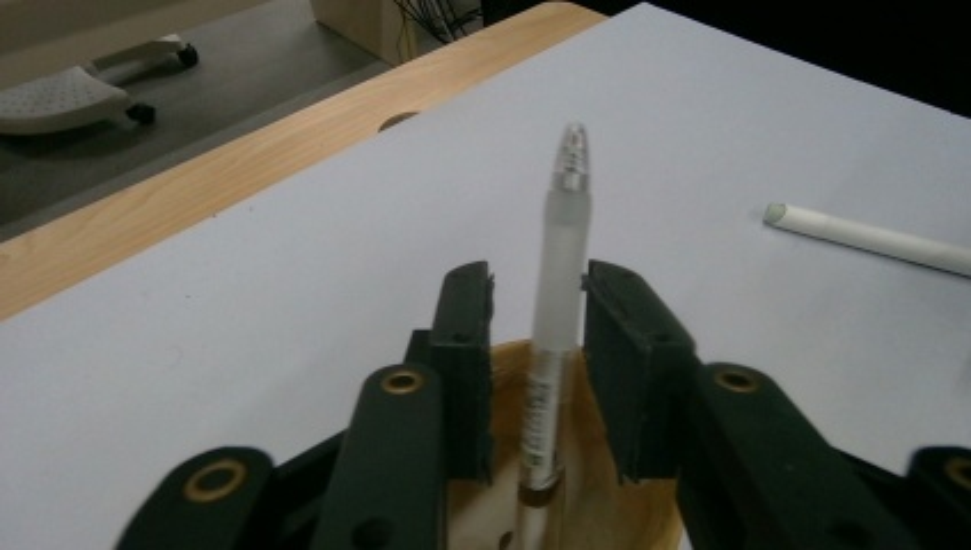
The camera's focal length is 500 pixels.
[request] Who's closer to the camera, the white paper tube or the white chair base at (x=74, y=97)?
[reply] the white paper tube
